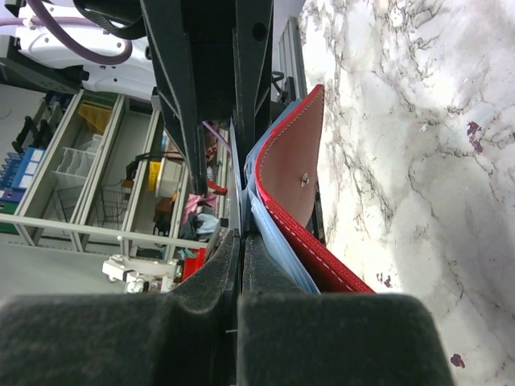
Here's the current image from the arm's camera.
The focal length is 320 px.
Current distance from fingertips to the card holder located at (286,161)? 4 cm.
